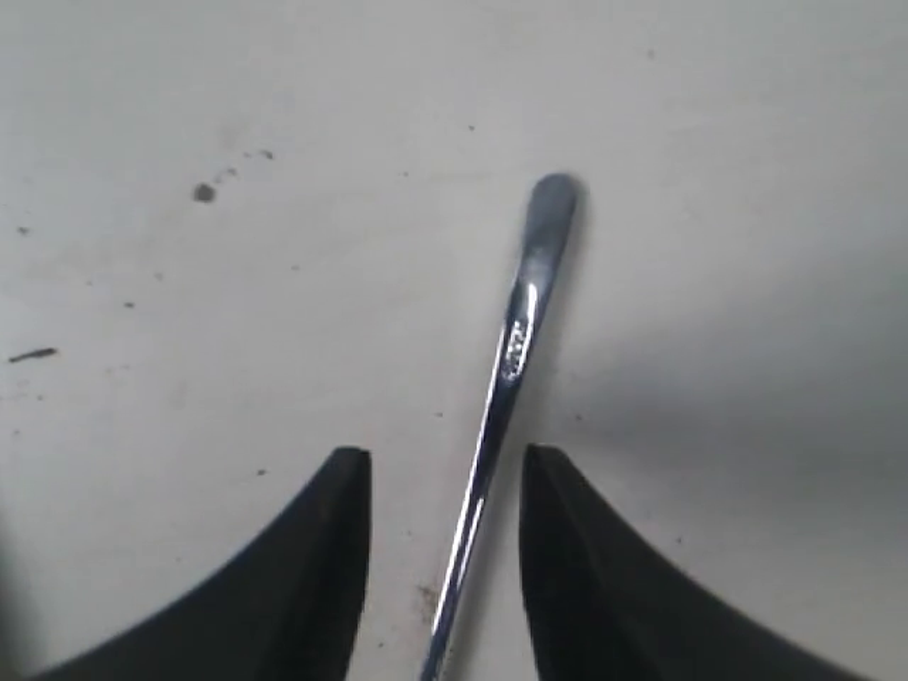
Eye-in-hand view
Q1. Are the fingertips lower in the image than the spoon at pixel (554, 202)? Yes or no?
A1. Yes

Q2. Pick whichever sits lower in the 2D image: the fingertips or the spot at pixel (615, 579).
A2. The spot at pixel (615, 579)

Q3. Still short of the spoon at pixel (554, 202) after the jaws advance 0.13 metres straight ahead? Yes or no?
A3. No

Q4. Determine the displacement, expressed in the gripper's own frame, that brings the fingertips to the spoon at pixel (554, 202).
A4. 24 millimetres right, then 40 millimetres up, then 52 millimetres forward

